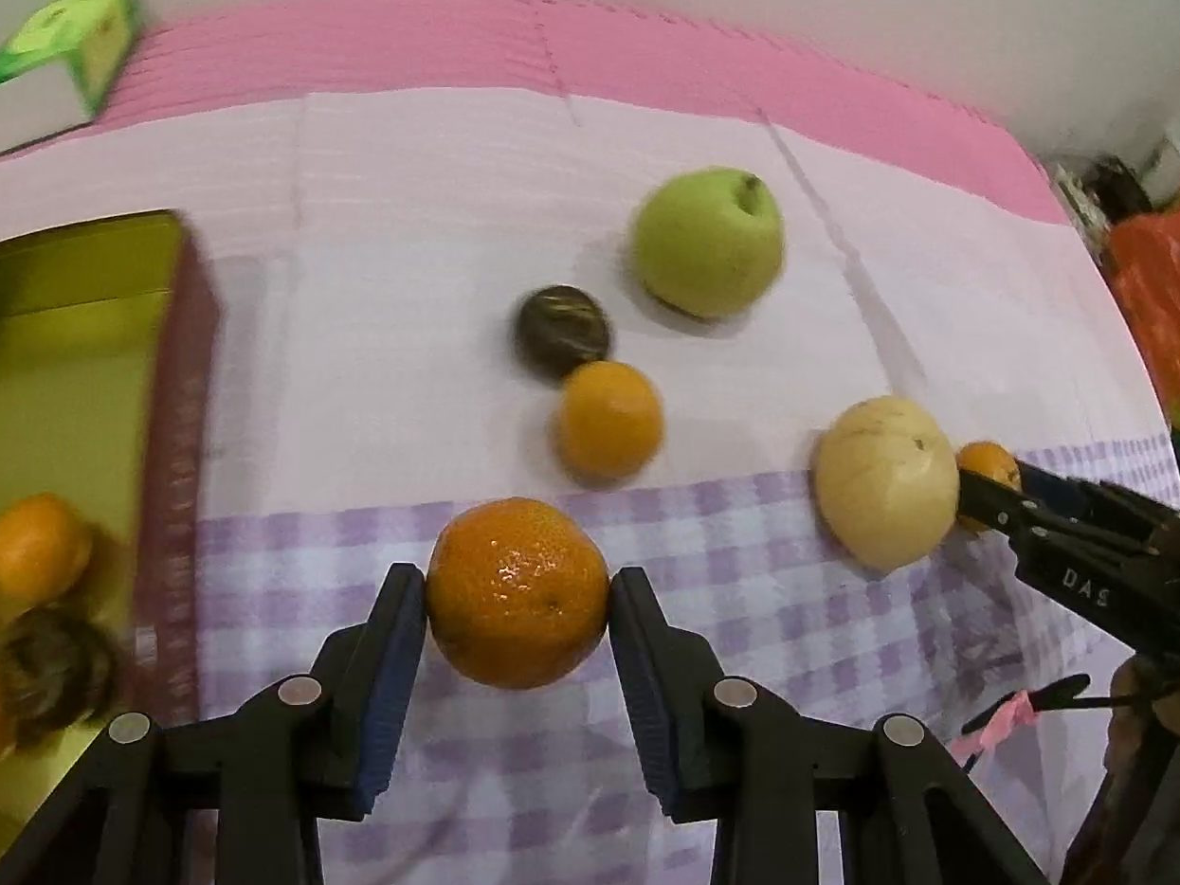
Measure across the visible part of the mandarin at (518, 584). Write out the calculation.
Physical span ~ 4.0 cm
Edge pixels: (518, 497), (518, 689)
Span in pixels = 689 - 497 = 192 px
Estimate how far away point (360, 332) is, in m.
0.219
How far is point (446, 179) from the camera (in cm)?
26.2
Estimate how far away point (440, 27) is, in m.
0.329
